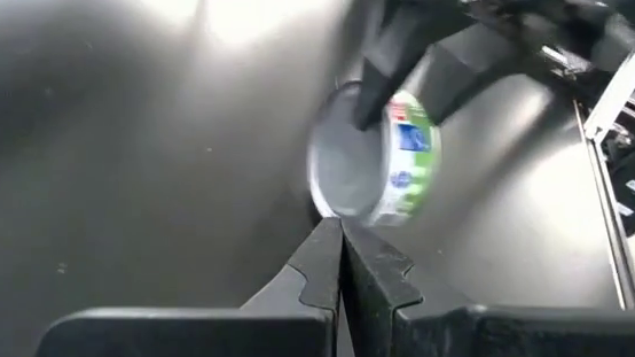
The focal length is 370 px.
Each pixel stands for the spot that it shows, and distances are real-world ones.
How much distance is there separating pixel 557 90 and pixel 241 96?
49.1 centimetres

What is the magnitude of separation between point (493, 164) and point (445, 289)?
12.80 inches

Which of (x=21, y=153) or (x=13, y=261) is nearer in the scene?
(x=13, y=261)

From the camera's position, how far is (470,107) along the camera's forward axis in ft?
1.367

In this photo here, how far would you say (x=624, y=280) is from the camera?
1.023ft

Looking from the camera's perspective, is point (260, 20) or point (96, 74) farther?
point (260, 20)

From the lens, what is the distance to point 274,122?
285 mm

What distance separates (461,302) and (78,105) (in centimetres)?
25.5

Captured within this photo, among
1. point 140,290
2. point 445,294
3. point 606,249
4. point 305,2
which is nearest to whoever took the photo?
point 445,294

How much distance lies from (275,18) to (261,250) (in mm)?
281

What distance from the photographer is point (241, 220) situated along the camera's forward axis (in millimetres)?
219

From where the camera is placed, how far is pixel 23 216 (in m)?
0.178

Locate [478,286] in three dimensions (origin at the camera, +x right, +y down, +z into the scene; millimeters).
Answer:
(108, 72, 251)

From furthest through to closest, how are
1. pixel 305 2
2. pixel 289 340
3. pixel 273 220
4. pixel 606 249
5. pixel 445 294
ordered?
pixel 305 2
pixel 606 249
pixel 273 220
pixel 445 294
pixel 289 340

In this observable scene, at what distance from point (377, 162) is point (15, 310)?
0.178 metres

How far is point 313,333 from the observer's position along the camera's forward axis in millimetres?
34

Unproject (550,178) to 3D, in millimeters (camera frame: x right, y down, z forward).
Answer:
(235, 0, 378)

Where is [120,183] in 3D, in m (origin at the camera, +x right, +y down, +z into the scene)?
(-0.112, 0.003, 0.207)

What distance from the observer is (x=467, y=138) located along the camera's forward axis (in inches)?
14.55

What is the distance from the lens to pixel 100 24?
289 millimetres

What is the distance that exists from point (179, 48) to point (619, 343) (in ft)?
1.081

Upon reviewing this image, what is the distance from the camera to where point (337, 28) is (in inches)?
16.96

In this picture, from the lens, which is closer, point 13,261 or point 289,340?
point 289,340
